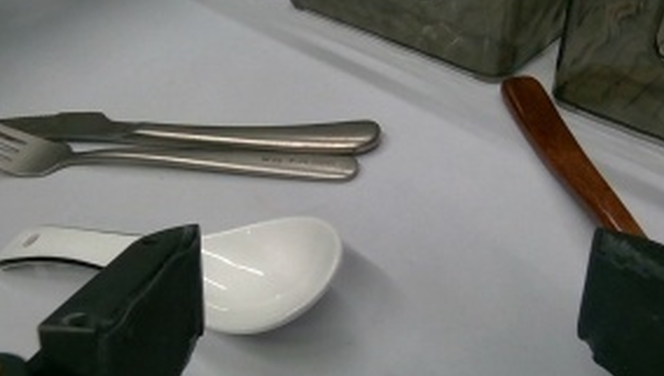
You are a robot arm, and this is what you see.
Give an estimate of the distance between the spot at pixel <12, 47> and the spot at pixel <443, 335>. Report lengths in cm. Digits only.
32.1
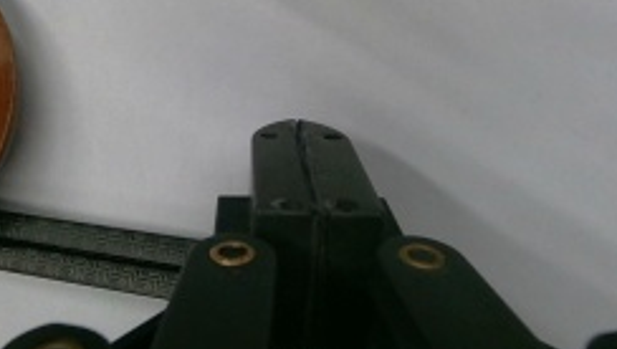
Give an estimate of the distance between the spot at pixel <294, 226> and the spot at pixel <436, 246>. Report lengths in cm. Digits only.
1.8
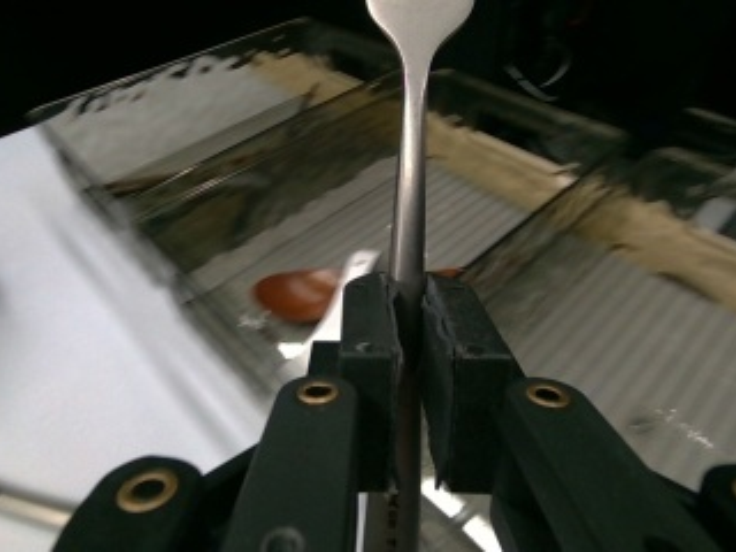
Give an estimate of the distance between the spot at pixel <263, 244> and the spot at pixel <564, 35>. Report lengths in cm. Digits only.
152.9
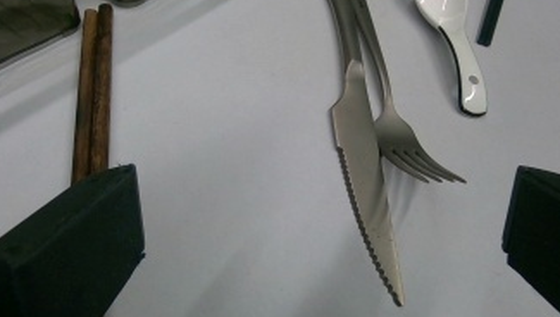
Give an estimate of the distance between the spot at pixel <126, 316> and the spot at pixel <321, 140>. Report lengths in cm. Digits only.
10.8
